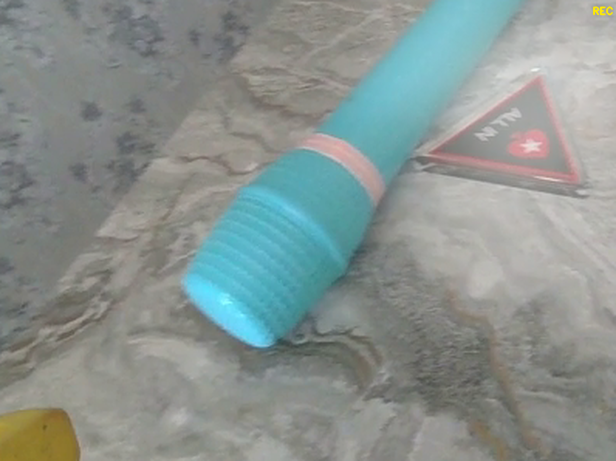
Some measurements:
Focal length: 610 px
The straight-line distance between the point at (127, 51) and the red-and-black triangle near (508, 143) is 23.0 centimetres.
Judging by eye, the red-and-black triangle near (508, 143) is 22.3 centimetres from the camera.
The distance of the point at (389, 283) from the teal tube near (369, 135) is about 5.4 centimetres.
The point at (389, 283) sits 21.5 centimetres from the camera.
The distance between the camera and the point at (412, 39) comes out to 24.1 centimetres.
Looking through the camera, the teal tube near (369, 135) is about 21.6 centimetres away.
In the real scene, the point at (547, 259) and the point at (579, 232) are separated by 1.5 centimetres, point to point.
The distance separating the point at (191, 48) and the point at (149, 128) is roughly 6.0 centimetres.
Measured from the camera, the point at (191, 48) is 39.1 centimetres away.
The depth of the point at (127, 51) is 35.2 centimetres.
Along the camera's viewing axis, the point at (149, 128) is 37.6 centimetres out.
